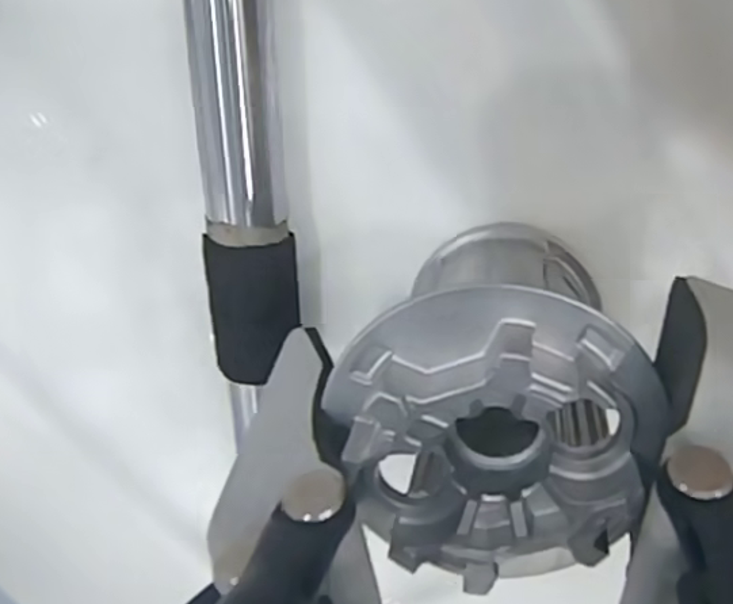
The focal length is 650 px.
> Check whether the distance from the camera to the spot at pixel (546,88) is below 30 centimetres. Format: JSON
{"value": true}
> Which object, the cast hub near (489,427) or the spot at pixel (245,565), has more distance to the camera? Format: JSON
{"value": "cast hub near (489,427)"}
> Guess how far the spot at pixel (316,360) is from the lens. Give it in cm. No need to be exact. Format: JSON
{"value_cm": 12}
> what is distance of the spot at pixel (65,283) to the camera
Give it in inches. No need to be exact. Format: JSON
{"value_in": 7}
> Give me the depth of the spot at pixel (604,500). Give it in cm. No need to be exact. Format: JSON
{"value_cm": 10}
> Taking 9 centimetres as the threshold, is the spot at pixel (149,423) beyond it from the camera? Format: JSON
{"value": true}
